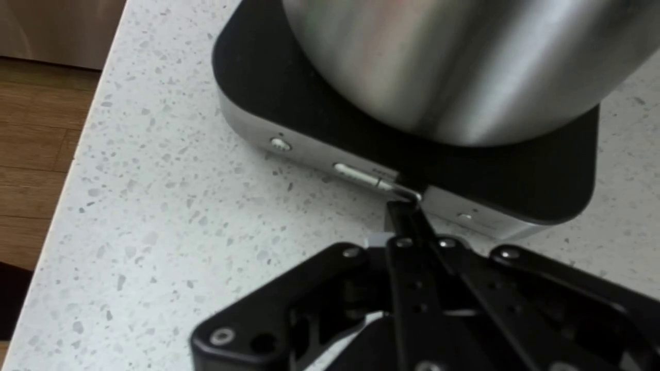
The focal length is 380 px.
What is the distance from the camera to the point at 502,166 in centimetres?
15.9

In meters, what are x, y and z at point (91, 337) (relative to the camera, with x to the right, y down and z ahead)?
(-0.092, 0.057, 0.144)

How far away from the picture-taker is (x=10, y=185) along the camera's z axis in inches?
40.06

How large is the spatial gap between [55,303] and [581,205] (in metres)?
0.214

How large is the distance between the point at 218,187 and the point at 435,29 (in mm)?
113

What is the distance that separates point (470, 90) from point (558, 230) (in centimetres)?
11.1

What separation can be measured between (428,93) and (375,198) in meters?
0.066

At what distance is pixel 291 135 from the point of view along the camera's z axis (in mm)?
155

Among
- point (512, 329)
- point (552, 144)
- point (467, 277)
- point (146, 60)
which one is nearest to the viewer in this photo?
point (512, 329)

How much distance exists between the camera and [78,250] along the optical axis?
15.5 cm

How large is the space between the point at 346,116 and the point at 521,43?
2.68 inches

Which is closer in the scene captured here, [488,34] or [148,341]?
[488,34]

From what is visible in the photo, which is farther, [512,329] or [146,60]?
[146,60]

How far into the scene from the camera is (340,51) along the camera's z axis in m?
0.137

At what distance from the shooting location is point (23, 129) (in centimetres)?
107.5

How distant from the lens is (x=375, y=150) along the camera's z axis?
6.02 inches

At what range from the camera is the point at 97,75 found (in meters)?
1.173

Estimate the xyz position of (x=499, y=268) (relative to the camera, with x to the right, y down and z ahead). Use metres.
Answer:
(0.050, 0.025, 0.114)

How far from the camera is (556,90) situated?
12.6 cm

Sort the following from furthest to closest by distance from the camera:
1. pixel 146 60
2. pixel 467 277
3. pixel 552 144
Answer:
pixel 146 60 > pixel 552 144 > pixel 467 277

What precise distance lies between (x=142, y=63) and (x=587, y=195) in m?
0.217

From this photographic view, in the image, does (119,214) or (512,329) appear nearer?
(512,329)

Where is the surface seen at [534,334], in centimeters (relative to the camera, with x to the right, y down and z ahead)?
(4.1, 3.0, 7.8)
